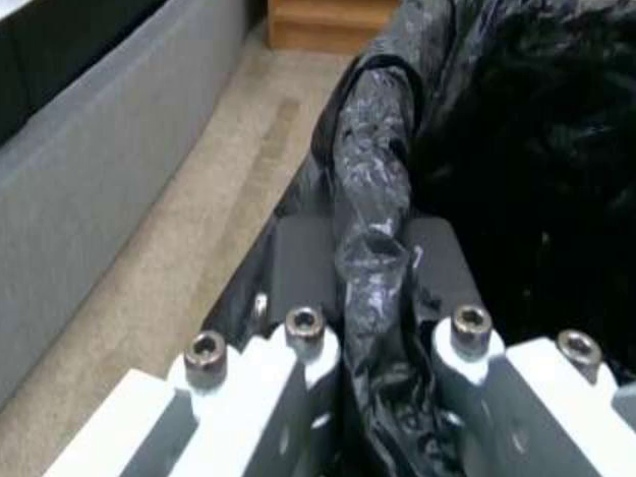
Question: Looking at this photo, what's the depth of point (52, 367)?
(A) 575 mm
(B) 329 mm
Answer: A

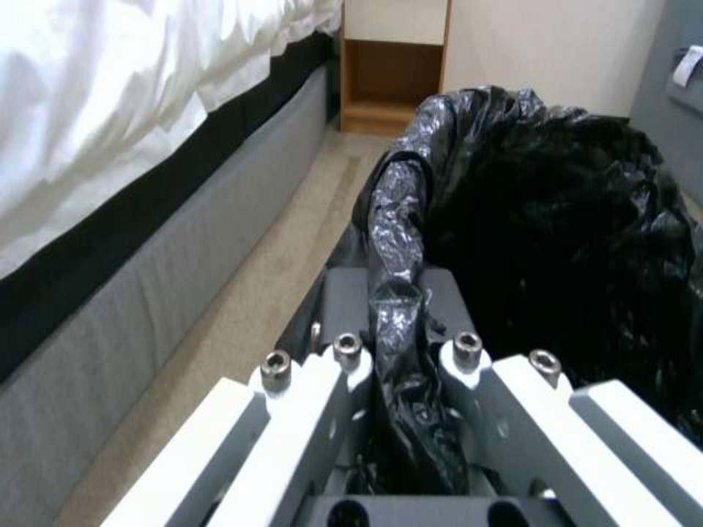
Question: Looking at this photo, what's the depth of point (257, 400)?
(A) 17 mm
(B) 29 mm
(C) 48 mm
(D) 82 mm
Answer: D

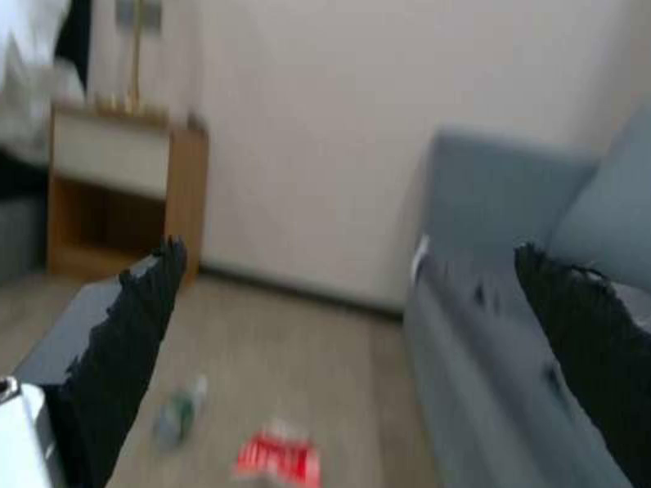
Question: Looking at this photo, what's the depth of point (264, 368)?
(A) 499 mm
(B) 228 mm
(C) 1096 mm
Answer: C

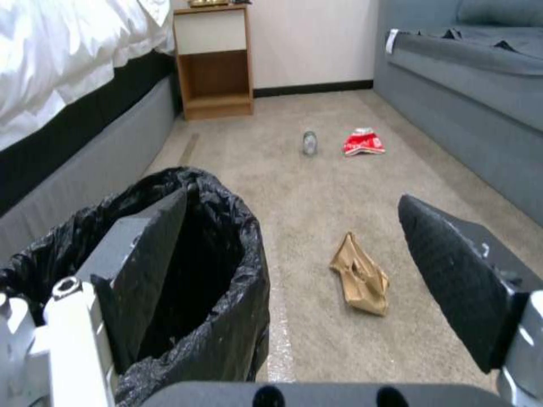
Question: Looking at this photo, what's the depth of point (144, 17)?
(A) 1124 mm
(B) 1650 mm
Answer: A

